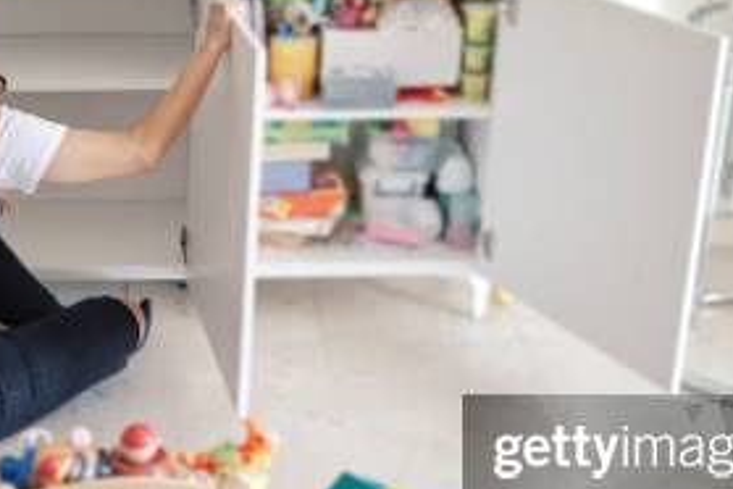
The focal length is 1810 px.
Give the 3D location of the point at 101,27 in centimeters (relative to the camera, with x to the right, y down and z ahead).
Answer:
(-48, -39, 326)

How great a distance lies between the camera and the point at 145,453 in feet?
7.66

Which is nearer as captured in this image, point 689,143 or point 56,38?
point 689,143

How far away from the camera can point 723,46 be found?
249 centimetres

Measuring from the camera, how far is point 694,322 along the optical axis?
3227 millimetres

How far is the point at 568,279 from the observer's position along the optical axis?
9.45ft

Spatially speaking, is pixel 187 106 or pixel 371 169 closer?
pixel 187 106

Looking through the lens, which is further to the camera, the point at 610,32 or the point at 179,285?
the point at 179,285

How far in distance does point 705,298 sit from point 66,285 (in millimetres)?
1152

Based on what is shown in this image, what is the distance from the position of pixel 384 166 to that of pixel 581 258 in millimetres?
500

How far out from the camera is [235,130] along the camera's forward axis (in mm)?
2576

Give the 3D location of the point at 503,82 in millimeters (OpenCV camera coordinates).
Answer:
(226, -268, 3010)

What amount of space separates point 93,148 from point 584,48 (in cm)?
78

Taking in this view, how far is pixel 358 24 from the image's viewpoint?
3059 millimetres

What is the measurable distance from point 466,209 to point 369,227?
0.17 m

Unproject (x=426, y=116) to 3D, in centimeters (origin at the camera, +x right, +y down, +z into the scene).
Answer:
(10, -22, 310)

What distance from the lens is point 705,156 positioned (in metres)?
2.56

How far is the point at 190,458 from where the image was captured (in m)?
2.45

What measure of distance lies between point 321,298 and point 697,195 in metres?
0.91

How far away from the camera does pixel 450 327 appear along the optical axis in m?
3.18

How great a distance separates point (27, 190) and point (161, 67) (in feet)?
1.95
